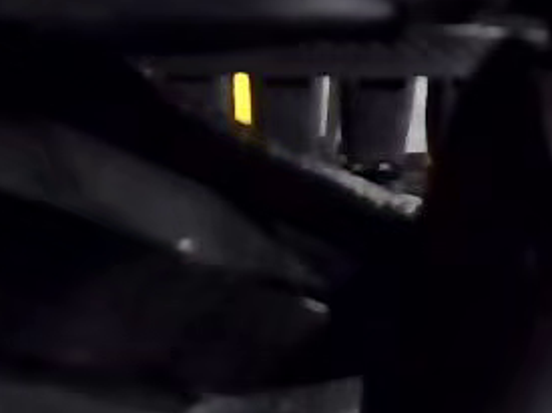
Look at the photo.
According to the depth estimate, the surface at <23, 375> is 99 mm from the camera.
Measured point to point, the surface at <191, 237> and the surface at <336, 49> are 33 mm apart.
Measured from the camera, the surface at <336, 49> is 63 mm away.
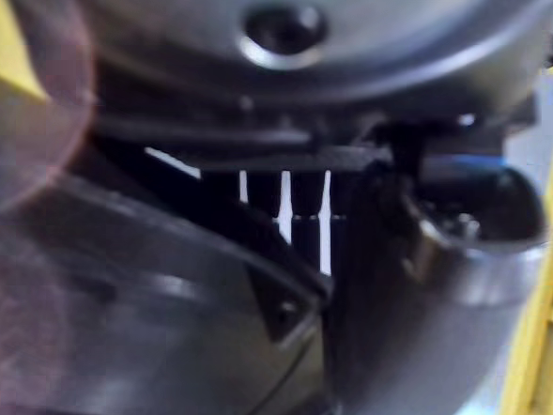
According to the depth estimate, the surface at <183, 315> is 83 mm from the camera.
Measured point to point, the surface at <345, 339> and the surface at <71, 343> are 71 mm apart.
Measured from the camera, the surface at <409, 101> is 48 mm away.
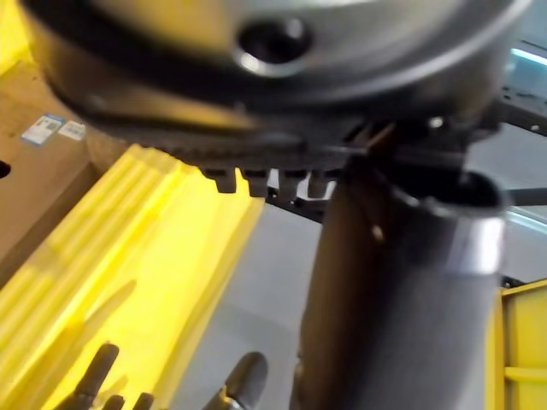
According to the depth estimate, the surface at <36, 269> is 163 mm from the camera.
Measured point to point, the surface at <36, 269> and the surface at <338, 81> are 217 mm apart.
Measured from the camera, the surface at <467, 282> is 46 mm away.
